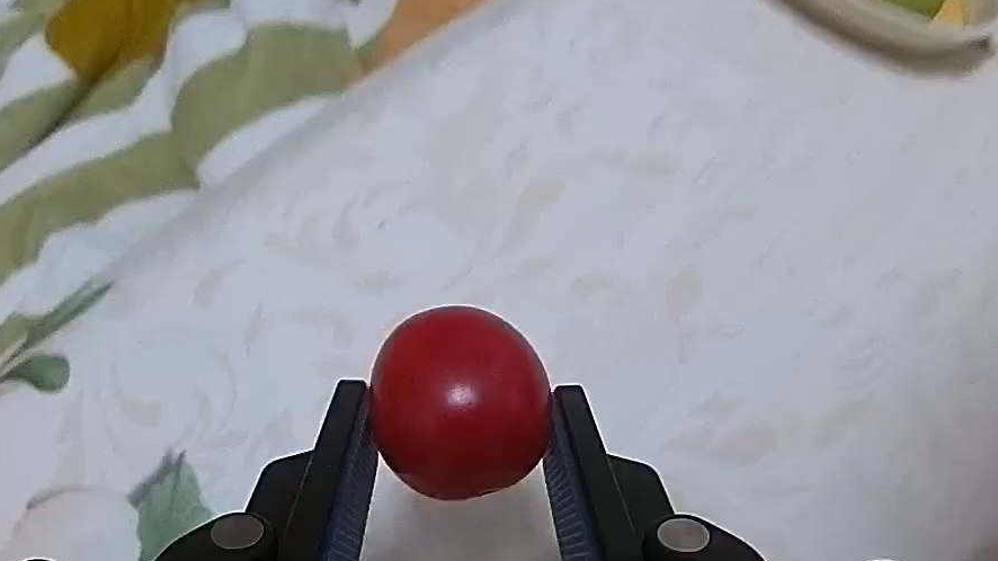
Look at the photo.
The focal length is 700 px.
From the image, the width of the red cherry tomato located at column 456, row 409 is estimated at 0.029 metres.
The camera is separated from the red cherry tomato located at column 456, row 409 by 0.105 metres.
